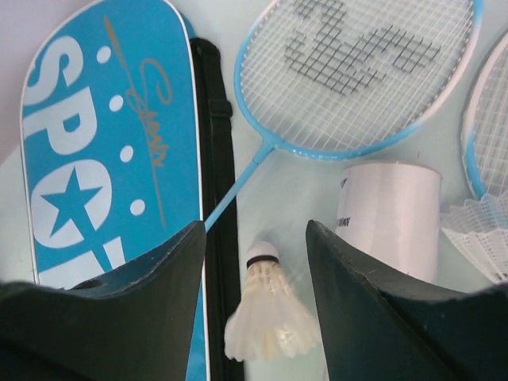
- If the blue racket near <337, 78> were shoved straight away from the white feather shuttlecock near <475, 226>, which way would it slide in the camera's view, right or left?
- left
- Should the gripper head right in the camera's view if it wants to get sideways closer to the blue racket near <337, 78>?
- yes
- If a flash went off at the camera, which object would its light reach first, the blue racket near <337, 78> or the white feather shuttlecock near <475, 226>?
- the white feather shuttlecock
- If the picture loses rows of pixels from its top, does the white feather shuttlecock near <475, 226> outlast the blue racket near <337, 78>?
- yes
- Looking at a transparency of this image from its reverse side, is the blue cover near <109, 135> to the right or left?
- right
